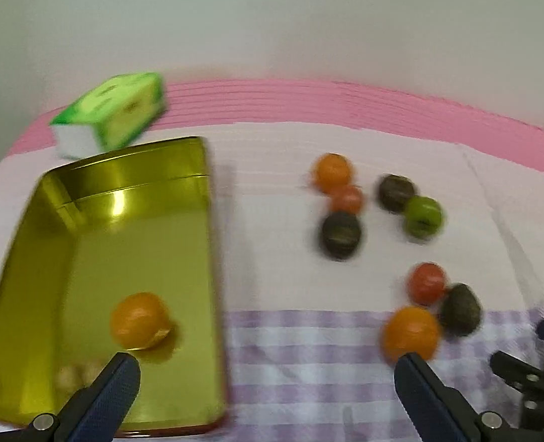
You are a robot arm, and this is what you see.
1. Can you tell how far point <474, 213> is from the camera? In inches, please. Reply in plain English.
Measured from the camera, point <474, 213> is 11.0 inches away.
2. Estimate depth: point <352, 36>. In inches, please. Reply in plain English.
Looking through the camera, point <352, 36> is about 16.1 inches away.
3. Between point <185, 344> and point <264, 159>, what's closest to the camera? Reply in plain English.
Measured from the camera, the closer of point <185, 344> and point <264, 159> is point <185, 344>.
4. Estimate the camera's range to point <11, 249>. In inches, please. Reply in plain English.
Point <11, 249> has a depth from the camera of 7.3 inches.
5. Of point <381, 179> and point <51, 47>, which lies nearer to the camera? Reply in plain English.
Of point <51, 47> and point <381, 179>, the one nearer the lens is point <381, 179>.
6. Point <51, 47> and point <352, 36>: distance? In inches, please. Reply in plain English.
distance from point <51, 47> to point <352, 36> is roughly 19.8 inches
